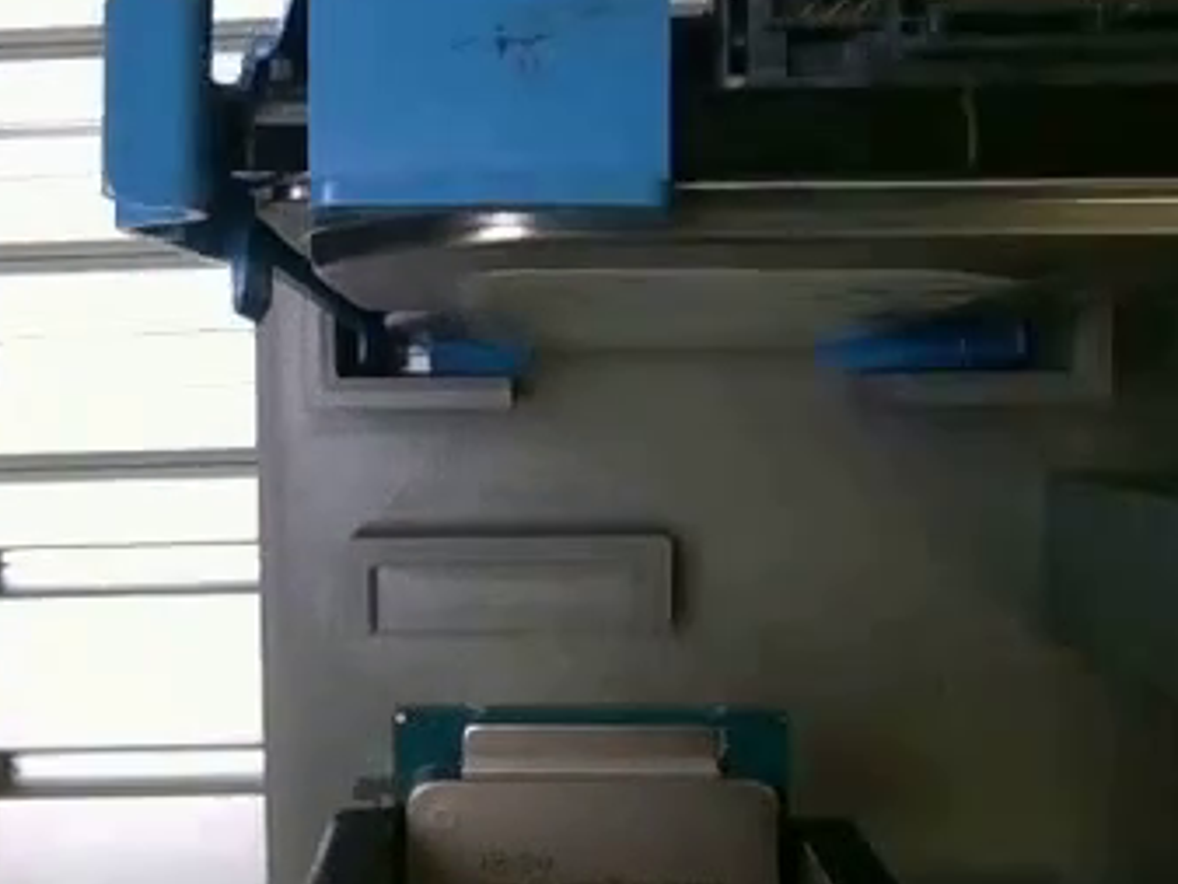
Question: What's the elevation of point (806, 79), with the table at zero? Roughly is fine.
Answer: Around 15 cm.

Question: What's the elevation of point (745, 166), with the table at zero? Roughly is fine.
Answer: Around 15 cm.

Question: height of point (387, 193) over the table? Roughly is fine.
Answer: Around 16 cm.

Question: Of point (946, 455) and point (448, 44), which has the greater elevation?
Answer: Point (448, 44).

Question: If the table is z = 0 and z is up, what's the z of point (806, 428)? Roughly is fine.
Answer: Around 0 cm.

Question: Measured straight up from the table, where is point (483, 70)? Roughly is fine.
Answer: Around 16 cm.

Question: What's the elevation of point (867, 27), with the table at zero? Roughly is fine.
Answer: Around 15 cm.

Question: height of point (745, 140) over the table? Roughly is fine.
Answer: Around 15 cm.

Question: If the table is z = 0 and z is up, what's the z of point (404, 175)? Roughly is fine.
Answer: Around 16 cm.

